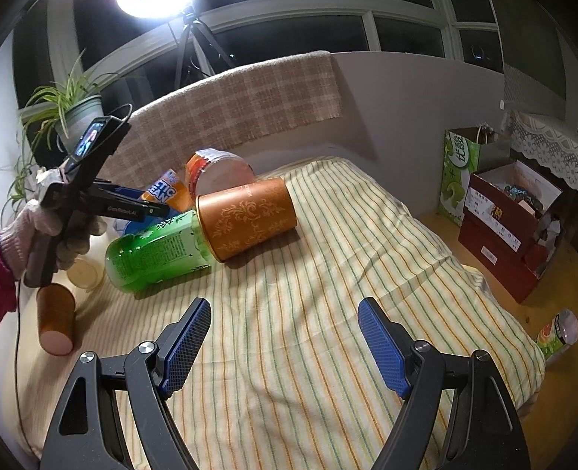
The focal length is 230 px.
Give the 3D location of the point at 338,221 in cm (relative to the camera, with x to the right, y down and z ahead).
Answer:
(5.2, -1.4, 23.5)

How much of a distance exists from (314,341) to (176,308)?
136 millimetres

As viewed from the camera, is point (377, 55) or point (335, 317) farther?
point (377, 55)

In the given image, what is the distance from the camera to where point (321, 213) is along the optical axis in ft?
0.824

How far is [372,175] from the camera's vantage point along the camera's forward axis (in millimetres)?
466

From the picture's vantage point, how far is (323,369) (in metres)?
0.124

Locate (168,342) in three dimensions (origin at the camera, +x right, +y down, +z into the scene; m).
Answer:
(-0.047, 0.042, 0.074)

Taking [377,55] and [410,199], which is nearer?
[377,55]

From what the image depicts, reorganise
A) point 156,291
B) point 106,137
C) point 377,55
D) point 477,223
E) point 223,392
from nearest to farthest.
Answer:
point 223,392
point 106,137
point 156,291
point 377,55
point 477,223

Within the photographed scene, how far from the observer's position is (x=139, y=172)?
1.071ft

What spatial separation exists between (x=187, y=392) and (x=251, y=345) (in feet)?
0.211

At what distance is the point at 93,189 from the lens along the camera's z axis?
0.510ft

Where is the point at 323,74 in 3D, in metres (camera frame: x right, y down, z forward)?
(0.059, -0.268, 0.312)

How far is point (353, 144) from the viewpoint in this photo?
41.5 centimetres

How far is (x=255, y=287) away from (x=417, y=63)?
517 mm

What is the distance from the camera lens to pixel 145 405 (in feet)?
0.138

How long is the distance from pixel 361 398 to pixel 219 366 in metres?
0.101

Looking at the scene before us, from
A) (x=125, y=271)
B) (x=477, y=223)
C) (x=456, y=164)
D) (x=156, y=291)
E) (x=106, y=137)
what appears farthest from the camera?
(x=456, y=164)

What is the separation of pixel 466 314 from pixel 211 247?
8.37 inches

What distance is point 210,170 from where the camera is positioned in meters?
0.246

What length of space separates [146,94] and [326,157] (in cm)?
104.4

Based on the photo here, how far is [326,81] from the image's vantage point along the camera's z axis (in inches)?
12.51
